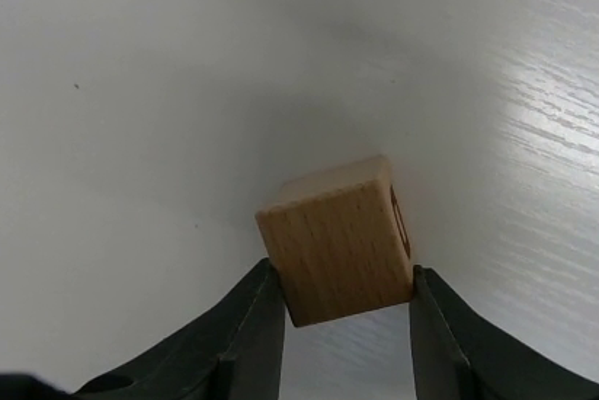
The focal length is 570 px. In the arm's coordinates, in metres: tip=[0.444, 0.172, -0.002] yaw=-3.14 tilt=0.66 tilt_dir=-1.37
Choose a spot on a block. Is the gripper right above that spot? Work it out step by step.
Block: at (333, 232)
Where the gripper would land: (344, 279)
Offset right in the picture: about 0.000 m
Offset up in the picture: about 0.017 m
Picture right, in the arm's axes = (cos(yaw), sin(yaw)) = (cos(-3.14), sin(-3.14)) = (-1.000, -0.002)
Picture up, in the arm's axes = (-sin(yaw), cos(yaw)) = (0.002, -1.000)
Move = offset right * picture right + offset up * picture up = 0.000 * (-1.000, -0.002) + 0.017 * (0.002, -1.000) = (0.000, -0.017) m
New position = tip + move = (0.444, 0.172) + (0.000, -0.017) = (0.444, 0.155) m
Length of the move = sqrt(0.000^2 + (-0.017)^2) = 0.017 m
Lined up (within 0.02 m)? 0.017 < 0.02, so yes
